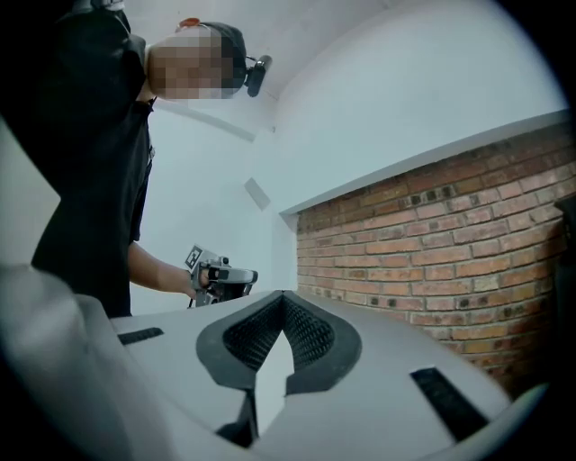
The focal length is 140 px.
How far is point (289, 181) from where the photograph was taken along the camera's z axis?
917mm

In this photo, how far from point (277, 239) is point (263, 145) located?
2.936 ft

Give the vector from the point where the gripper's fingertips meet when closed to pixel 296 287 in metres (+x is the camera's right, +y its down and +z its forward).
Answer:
(0.074, 0.382, 0.801)

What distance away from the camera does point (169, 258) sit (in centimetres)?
63.0

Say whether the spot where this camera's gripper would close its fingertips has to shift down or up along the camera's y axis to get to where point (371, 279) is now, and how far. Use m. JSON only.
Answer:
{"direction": "down", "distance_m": 0.187}

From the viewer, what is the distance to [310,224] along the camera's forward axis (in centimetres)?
90.9

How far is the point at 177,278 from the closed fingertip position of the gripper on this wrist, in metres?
0.29

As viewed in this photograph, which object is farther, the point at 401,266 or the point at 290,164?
the point at 290,164

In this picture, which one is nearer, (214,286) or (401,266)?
(214,286)

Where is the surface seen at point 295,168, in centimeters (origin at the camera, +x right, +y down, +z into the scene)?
(5.9, -39.6, 89.0)

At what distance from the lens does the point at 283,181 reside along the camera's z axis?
0.97m

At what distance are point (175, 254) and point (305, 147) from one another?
106.5 cm

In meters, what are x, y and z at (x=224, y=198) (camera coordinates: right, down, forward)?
(-0.436, -0.194, 0.887)

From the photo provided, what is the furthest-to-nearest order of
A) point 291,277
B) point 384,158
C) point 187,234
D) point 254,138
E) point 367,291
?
point 254,138 → point 291,277 → point 187,234 → point 367,291 → point 384,158

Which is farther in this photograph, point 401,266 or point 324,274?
point 324,274

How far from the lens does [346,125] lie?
599mm

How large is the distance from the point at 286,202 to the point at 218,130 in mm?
892

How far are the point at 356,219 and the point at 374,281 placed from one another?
1.021ft

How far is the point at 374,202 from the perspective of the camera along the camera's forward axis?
22.87 inches

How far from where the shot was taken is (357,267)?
594 mm

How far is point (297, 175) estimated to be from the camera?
0.86 metres

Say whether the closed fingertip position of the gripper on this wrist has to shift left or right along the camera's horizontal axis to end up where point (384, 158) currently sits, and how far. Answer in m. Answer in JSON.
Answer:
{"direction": "right", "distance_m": 0.388}

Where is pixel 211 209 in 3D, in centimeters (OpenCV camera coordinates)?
(-50.1, -11.2, 82.2)

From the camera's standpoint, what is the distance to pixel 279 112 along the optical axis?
133.5 centimetres

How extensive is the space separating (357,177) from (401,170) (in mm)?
189

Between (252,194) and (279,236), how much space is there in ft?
1.29

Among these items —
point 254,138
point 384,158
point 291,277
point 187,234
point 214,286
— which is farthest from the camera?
point 254,138
